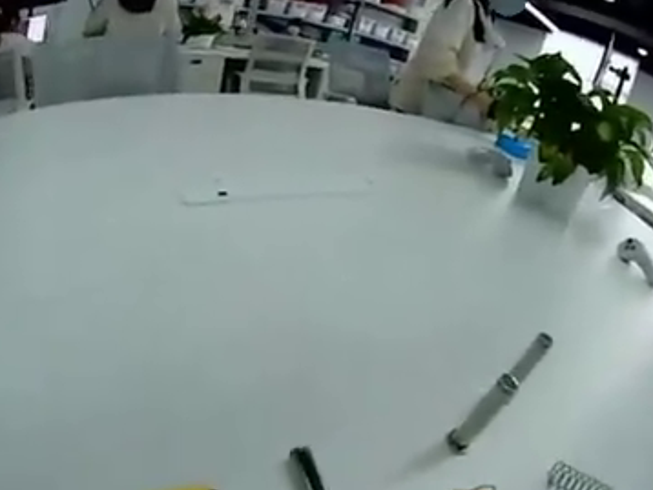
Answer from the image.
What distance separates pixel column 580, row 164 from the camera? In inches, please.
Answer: 24.6 inches
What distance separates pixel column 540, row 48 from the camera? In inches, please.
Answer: 191.8 inches
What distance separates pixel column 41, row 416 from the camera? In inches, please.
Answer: 5.7 inches
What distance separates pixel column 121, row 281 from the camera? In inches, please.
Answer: 9.8 inches
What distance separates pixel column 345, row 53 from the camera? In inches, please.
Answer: 98.1 inches
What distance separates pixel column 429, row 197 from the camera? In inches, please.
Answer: 21.4 inches
